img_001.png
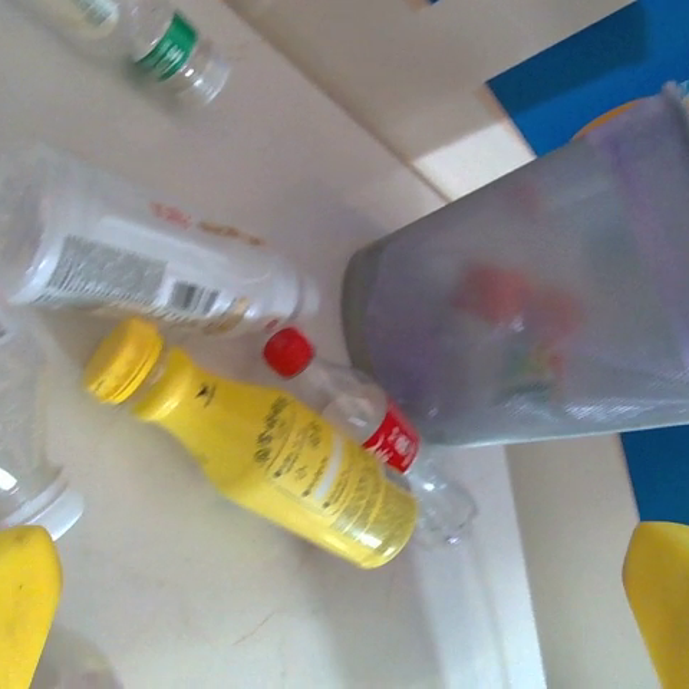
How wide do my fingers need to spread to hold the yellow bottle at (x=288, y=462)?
Edge to edge, the yellow bottle at (x=288, y=462) spans 6.2 centimetres.

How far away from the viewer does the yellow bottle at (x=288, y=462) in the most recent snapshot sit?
The range from the camera to the yellow bottle at (x=288, y=462) in the most recent snapshot is 29.3 centimetres.

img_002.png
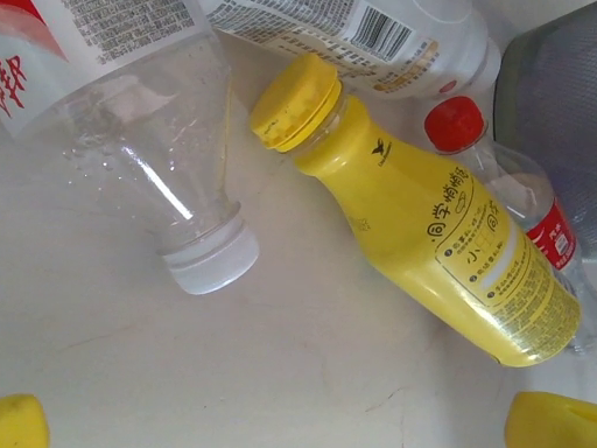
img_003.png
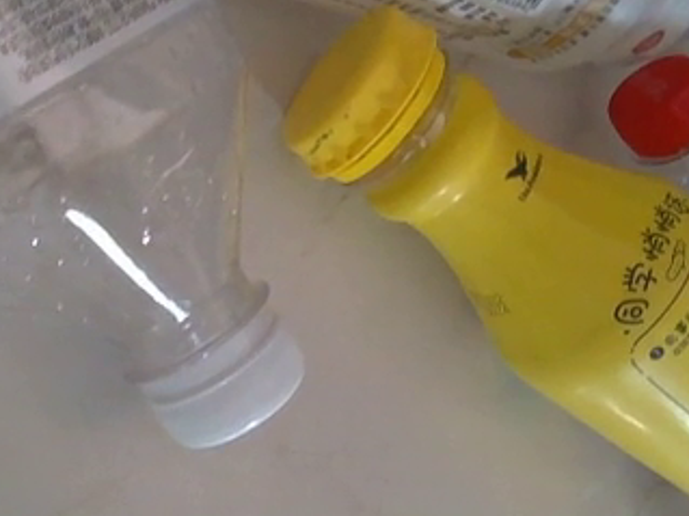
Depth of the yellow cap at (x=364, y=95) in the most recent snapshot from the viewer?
Seen from the camera, the yellow cap at (x=364, y=95) in the most recent snapshot lies at a depth of 19.0 centimetres.

